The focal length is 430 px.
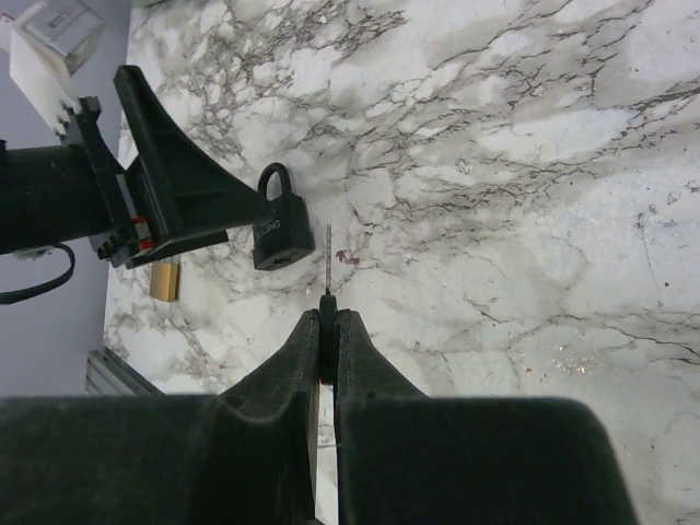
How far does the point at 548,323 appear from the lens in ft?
0.73

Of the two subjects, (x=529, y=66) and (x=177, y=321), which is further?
(x=177, y=321)

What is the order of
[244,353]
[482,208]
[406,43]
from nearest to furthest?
[482,208] < [406,43] < [244,353]

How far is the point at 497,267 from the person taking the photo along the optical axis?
24.3 cm

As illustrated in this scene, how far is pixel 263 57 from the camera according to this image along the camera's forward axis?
1.337ft

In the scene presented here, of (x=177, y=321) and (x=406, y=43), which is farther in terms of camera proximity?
(x=177, y=321)

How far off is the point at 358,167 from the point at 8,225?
0.705ft

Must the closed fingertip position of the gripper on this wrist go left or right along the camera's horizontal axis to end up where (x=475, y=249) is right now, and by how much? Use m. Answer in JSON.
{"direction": "right", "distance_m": 0.078}

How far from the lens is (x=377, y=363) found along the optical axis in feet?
0.31

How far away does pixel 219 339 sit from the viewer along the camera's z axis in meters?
0.45

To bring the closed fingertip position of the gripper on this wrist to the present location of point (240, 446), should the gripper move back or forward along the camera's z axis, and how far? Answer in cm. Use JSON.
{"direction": "back", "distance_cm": 10.6}

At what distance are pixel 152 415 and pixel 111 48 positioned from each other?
2.761 feet

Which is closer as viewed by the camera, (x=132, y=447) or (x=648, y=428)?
(x=132, y=447)

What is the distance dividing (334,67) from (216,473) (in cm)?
35.0

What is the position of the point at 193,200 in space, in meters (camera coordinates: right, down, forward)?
(-0.098, -0.040, 0.261)

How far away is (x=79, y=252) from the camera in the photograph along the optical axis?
695 millimetres

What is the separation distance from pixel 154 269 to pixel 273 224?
0.26m

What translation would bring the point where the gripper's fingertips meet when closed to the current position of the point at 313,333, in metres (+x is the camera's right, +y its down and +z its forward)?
(-0.005, -0.001, -0.030)

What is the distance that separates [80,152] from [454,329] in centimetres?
24.4

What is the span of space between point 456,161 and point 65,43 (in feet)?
0.80

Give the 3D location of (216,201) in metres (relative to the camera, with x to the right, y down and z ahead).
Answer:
(-0.088, -0.041, 0.273)

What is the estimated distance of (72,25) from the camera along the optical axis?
25.4 cm

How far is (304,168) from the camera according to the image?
36.0 cm

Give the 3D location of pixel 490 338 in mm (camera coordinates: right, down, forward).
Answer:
(78, 42, 244)

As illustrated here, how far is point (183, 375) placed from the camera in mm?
497

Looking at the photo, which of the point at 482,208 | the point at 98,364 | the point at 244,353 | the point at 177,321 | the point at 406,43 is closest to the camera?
the point at 482,208

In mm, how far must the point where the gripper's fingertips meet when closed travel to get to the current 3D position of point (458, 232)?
137
